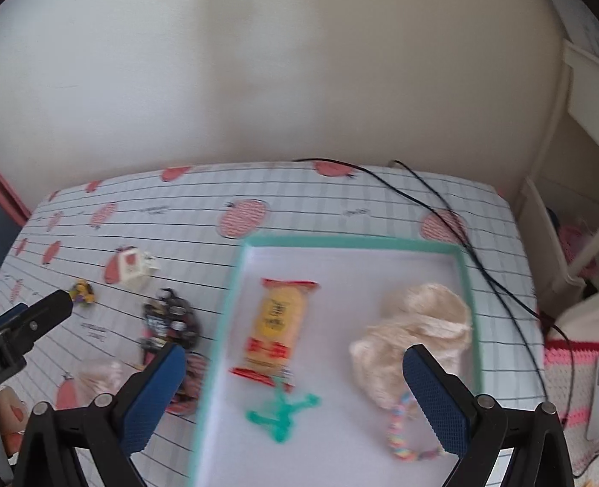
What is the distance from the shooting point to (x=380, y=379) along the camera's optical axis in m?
0.181

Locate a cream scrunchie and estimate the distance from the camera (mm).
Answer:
(415, 330), 180 mm

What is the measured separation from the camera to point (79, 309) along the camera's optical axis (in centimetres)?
28.2

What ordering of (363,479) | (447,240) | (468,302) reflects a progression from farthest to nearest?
(447,240) > (468,302) > (363,479)

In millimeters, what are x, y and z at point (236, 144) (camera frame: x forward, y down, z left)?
(474, -194, 120)

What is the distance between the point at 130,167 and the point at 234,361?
0.593 m

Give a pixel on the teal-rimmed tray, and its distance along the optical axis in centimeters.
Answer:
(356, 242), 26.3 centimeters

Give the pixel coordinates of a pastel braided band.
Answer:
(398, 428)

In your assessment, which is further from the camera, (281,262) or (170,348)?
(281,262)

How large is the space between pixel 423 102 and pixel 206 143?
0.407 m

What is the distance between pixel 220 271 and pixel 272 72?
313mm

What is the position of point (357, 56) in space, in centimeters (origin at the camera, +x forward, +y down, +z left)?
(30.3, -27.4, -8.5)

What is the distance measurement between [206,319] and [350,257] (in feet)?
0.540

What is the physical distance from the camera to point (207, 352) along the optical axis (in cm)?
23.2

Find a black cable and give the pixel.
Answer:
(458, 223)

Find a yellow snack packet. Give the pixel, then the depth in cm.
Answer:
[277,326], 21.0 cm

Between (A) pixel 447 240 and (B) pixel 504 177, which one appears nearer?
(A) pixel 447 240

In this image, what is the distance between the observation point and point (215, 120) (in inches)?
17.15

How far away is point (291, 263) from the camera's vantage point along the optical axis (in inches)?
10.95

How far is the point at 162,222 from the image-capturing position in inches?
14.22

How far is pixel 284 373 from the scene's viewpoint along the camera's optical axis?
0.623ft

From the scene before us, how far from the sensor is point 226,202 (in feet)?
1.192
